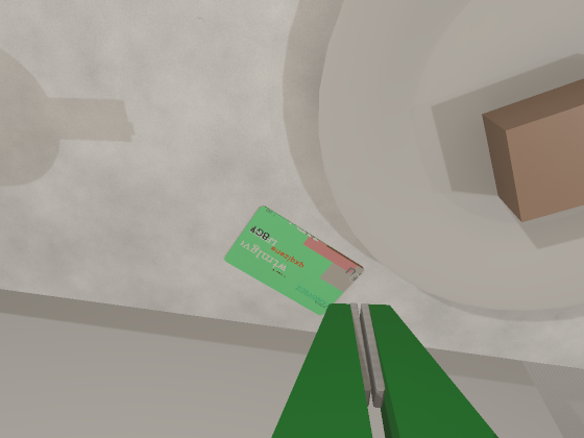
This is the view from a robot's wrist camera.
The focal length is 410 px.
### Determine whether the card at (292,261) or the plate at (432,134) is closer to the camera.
Going with the plate.

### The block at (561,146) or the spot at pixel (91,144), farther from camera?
The spot at pixel (91,144), I'd say.

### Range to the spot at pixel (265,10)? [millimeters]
About 216 mm from the camera.

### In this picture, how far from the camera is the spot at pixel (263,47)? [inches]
8.8 in, roughly.

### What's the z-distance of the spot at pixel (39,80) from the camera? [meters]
Approximately 0.243 m.

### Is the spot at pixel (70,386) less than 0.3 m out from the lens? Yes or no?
no

